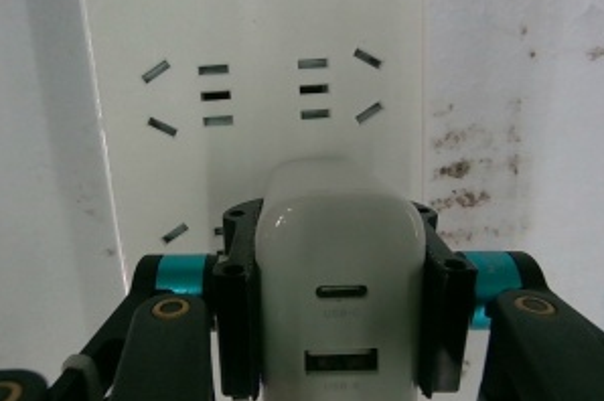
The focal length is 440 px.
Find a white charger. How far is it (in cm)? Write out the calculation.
Position in the image: (341, 235)
Edge pixels: (262, 304), (418, 304)
Span in the image = 418 - 262 = 156 px
Physical span ~ 2.8 cm
Depth = focal length * physical span / span in the image = 440 * 2.8 / 156 = 7.9 cm
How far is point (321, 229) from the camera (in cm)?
7.6
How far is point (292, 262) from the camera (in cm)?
7.7
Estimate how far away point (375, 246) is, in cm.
7.7
